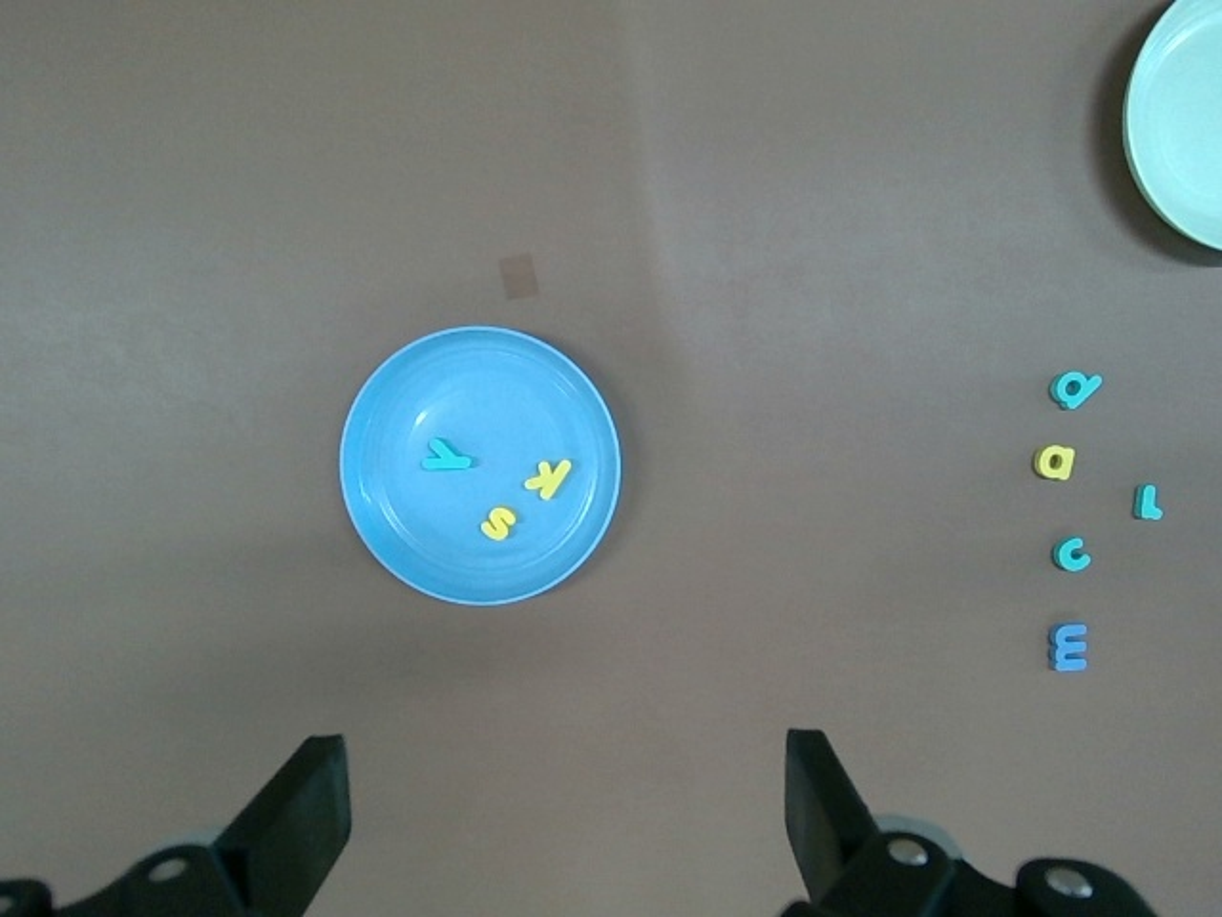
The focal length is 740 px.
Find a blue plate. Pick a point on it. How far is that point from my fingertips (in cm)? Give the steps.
Where the fingertips would meet: at (570, 746), depth: about 16.4 cm
Blue plate: at (451, 428), depth: about 53.7 cm
Forward = object depth - fingertip depth = 53.7 - 16.4 = 37.3 cm
Right of the fingertips: about -11.0 cm
Down from the fingertips: about -9.0 cm
Distance = sqrt(forward^2 + right^2 + down^2) = sqrt(37.3^2 + (-11.0)^2 + (-9.0)^2) = 39.9 cm
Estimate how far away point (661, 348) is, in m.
0.538
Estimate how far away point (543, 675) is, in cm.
56.3
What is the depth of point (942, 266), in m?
0.534
